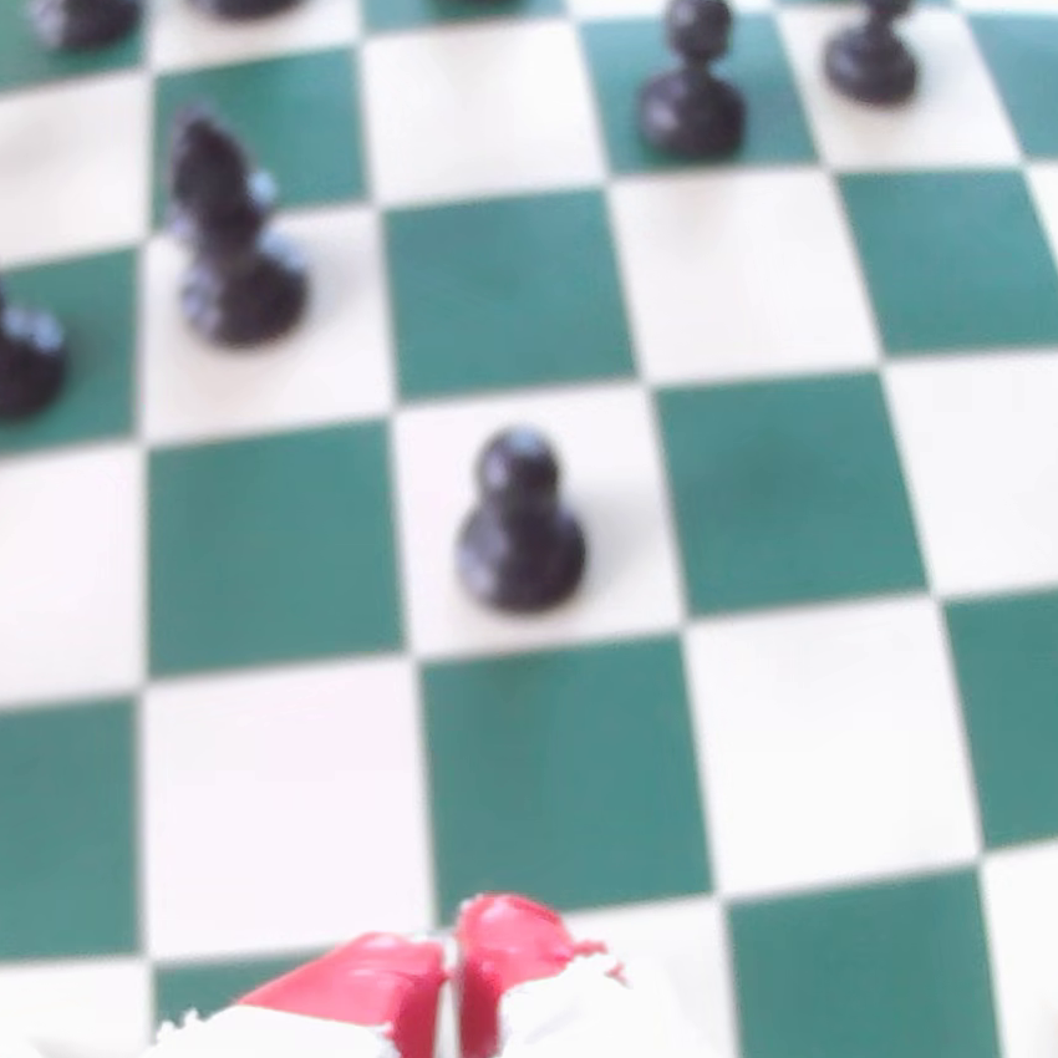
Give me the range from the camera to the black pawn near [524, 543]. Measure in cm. The depth is 20.1 cm.
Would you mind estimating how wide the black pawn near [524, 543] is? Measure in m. Best guess: 0.015 m.
